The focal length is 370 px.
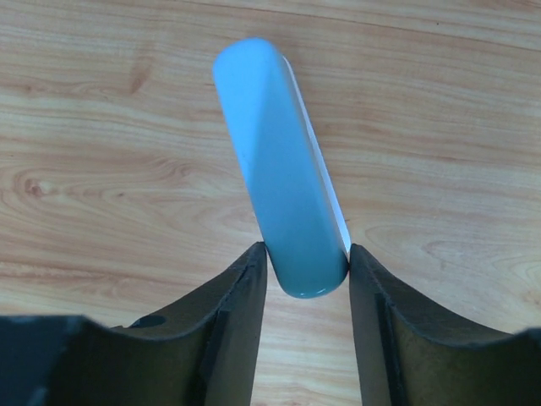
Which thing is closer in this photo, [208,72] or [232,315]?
[232,315]

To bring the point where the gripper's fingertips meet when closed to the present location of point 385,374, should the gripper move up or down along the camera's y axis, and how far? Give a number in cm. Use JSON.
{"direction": "down", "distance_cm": 1.8}

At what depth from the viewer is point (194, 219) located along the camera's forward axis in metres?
0.202

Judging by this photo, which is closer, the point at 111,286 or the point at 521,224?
the point at 521,224

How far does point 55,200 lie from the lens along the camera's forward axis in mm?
216

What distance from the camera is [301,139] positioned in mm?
128

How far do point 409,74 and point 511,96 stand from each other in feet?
0.159

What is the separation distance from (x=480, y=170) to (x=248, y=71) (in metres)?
0.119

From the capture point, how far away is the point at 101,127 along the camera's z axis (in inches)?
7.91

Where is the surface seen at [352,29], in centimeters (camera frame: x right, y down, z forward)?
(3.8, -8.0, 16.5)

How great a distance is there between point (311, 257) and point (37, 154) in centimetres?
16.9

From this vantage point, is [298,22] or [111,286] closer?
[298,22]

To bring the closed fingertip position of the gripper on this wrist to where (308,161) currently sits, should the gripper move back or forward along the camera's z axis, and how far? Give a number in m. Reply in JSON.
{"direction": "back", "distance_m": 0.020}

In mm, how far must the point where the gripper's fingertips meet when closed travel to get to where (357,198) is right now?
49

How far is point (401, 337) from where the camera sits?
65 millimetres

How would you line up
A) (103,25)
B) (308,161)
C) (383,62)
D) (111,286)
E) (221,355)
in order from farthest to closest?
(111,286) > (103,25) > (383,62) > (308,161) > (221,355)

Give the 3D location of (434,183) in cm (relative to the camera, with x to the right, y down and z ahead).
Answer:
(8.1, -0.9, 17.3)

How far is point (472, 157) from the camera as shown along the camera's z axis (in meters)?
0.166

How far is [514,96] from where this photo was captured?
0.514 feet

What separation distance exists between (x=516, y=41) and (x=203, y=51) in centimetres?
14.5

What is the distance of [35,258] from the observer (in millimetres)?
228

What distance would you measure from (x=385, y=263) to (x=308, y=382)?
87mm

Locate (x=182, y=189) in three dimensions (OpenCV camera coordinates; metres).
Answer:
(-0.046, -0.007, 0.200)

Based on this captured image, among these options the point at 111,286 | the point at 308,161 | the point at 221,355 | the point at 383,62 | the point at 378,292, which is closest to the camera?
the point at 221,355

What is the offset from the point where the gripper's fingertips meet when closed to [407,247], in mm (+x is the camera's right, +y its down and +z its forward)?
(55, 4, 34)

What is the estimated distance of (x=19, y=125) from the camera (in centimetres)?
21.0

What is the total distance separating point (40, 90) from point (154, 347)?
0.204 meters
